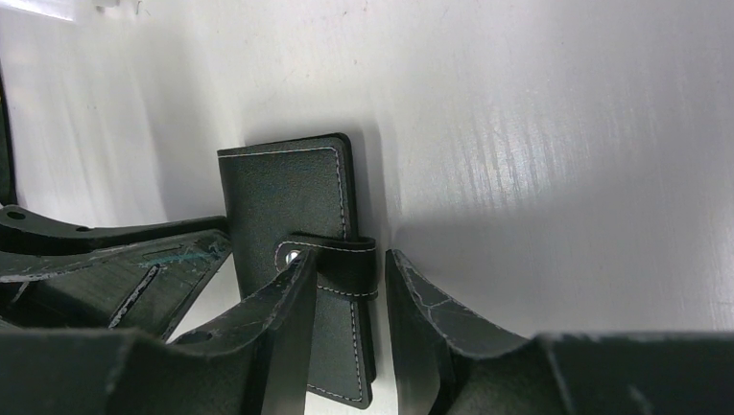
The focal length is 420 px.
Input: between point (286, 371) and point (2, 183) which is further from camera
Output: Point (2, 183)
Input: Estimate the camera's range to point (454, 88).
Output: Approximately 0.13 meters
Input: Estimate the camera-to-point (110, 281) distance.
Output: Approximately 0.18 meters
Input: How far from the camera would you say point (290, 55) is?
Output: Approximately 0.17 meters
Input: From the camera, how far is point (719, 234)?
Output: Approximately 0.09 meters
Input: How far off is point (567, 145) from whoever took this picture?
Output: Approximately 0.11 meters
